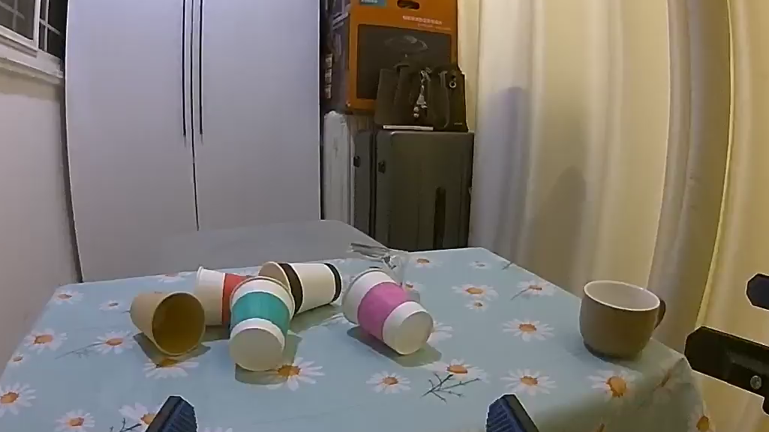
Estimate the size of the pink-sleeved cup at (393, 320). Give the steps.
Real span ≈ 10.8 cm
Edge pixels: (351, 281), (421, 347)
Apparent span = √((421 - 351)² + (347 - 281)²) = 96 px
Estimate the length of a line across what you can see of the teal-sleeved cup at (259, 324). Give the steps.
Real span ≈ 5.8 cm
Edge pixels: (231, 322), (288, 326)
Apparent span = √((288 - 231)² + (326 - 322)²) = 57 px
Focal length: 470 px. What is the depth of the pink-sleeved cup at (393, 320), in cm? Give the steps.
Depth = focal length · real span / apparent span = 470 · 10.8 / 96 = 52.9 cm
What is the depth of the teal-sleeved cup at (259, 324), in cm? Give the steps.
Depth = focal length · real span / apparent span = 470 · 5.8 / 57 = 47.8 cm
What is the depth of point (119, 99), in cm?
148.0
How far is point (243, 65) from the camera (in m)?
1.586
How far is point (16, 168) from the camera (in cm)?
106.9
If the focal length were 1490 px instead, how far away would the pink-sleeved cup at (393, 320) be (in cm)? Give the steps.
Depth = focal length · real span / apparent span = 1490 · 10.8 / 96 = 167.6 cm
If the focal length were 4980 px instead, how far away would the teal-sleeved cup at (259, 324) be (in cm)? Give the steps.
Depth = focal length · real span / apparent span = 4980 · 5.8 / 57 = 506.7 cm
